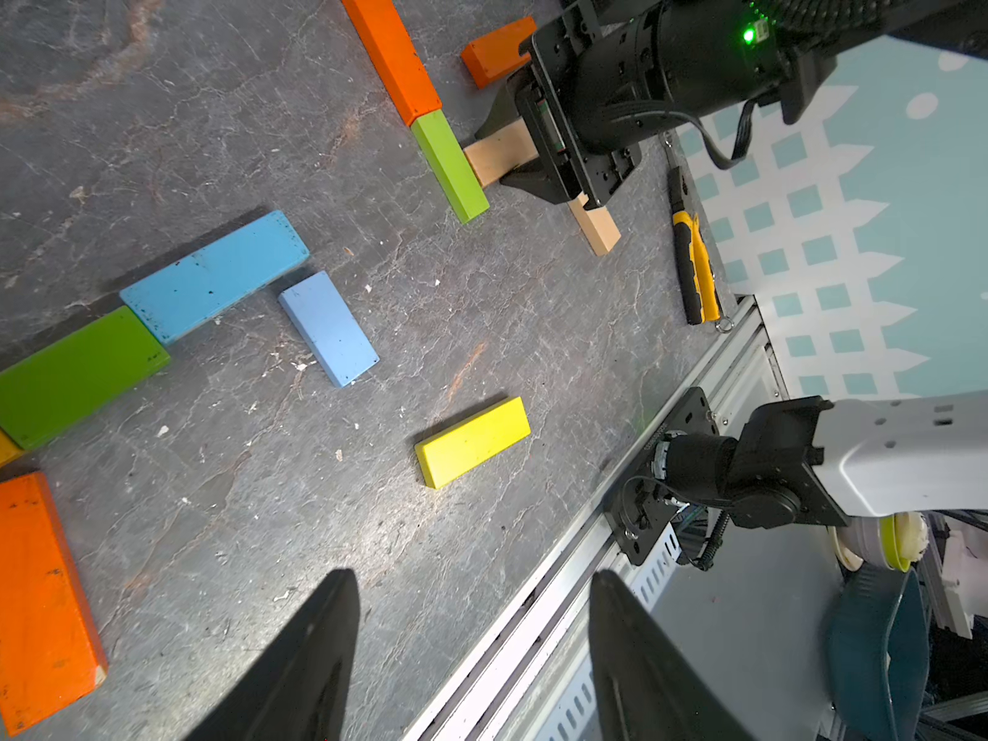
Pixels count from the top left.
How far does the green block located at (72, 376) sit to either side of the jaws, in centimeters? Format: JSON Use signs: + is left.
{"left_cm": 17.1}
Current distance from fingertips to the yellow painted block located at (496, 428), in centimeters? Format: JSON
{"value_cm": 20.3}
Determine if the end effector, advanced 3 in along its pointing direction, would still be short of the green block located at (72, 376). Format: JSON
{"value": true}
